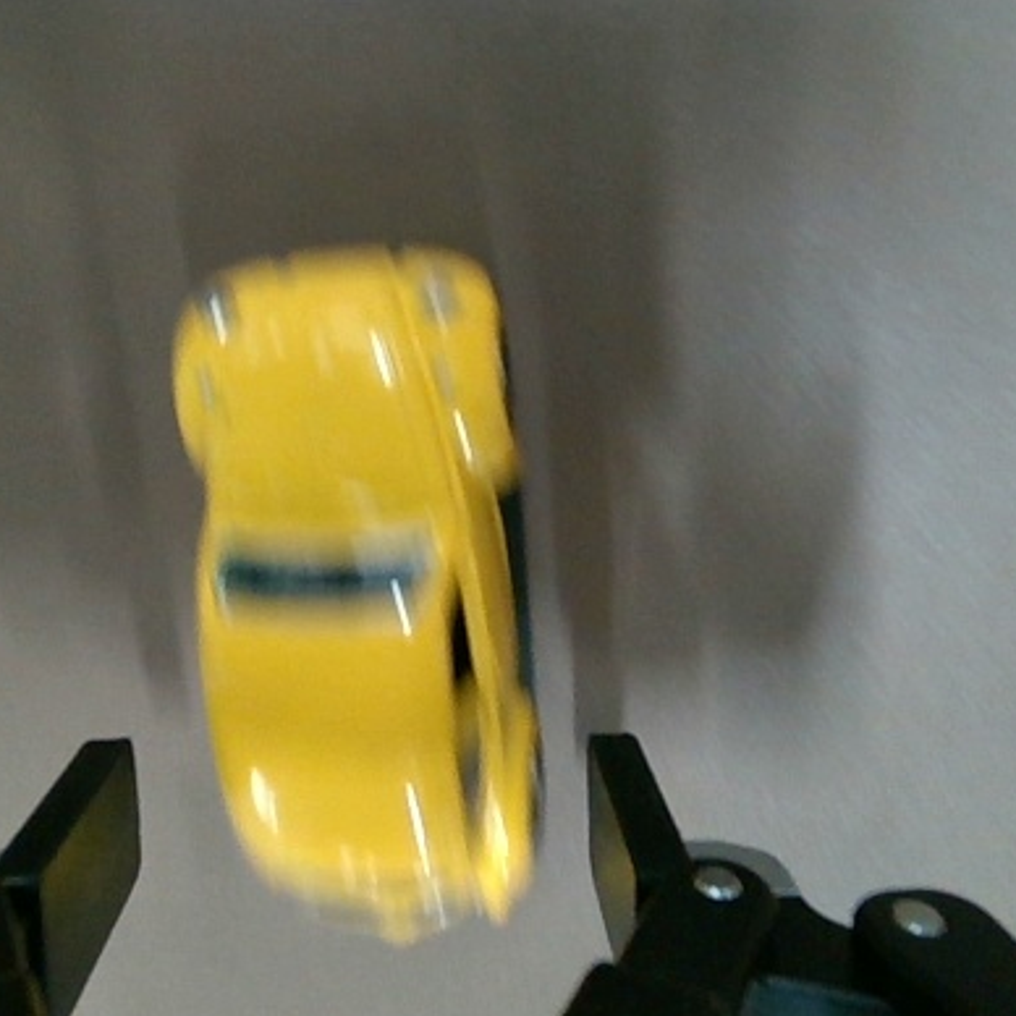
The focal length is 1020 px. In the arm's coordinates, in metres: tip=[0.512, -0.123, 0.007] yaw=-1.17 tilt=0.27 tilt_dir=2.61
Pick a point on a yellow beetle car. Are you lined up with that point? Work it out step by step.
Yellow beetle car: at (339, 375)
Going straight down, the gripper lands at: (363, 768)
Error right in the image ~ 0.005 m (measured in the arm's xy plane; from this camera angle, the point appears left of the landing spot)
Error up in the image ~ 0.071 m
Image right, in the arm's axes = (cos(yaw), sin(yaw)) = (cos(-1.17), sin(-1.17)) = (0.390, -0.921)
Image up, in the arm's axes = (-sin(yaw), cos(yaw)) = (0.921, 0.390)
Move = error right * image right + error up * image up = 0.005 * (0.390, -0.921) + 0.071 * (0.921, 0.390) = (0.067, 0.023) m
Target = tip + move = (0.512, -0.123) + (0.067, 0.023) = (0.579, -0.100) m
Length of the move = sqrt(0.067**2 + 0.023**2) = 0.071 m
Lined up (within 0.02 m)? 0.071 >= 0.02, so no
